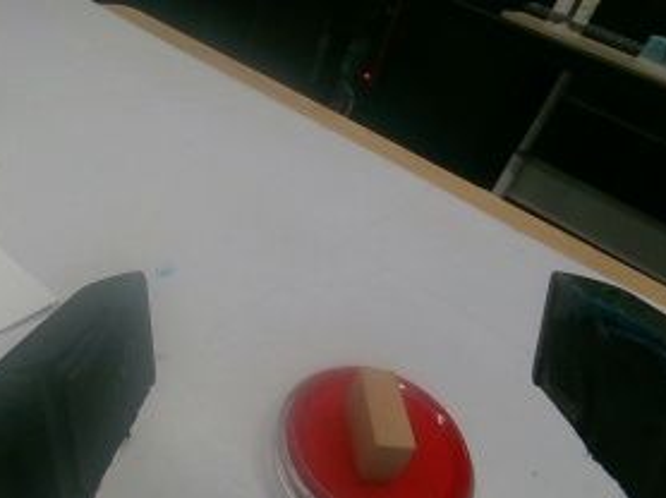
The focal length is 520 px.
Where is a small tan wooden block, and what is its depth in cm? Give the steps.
Location: (384, 441)
Endpoints: (372, 370), (389, 479)
Span in the image = √((389 − 372)² + (479 − 370)²) = 110 px
Actual span ≈ 3.9 cm
Distance = focal length × actual span ÷ span in the image = 520 × 3.9 ÷ 110 = 18.4 cm
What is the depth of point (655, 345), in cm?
7.2
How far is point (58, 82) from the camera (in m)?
0.41
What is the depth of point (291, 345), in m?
0.25
